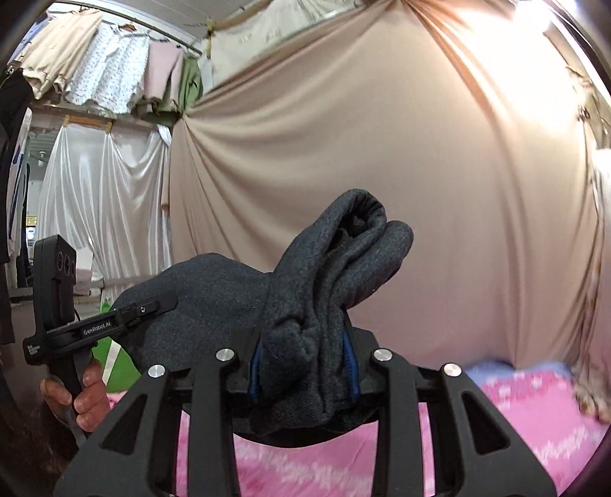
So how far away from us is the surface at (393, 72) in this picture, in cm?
The camera is 44 cm from the surface at (393, 72).
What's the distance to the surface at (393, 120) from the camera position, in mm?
Approximately 472 mm.
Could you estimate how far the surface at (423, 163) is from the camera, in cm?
46 cm from the camera.
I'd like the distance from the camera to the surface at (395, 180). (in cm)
It's roughly 50 cm from the lens.
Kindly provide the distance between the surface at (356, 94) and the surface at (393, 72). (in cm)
The distance is about 12 cm.
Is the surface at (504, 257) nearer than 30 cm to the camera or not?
no
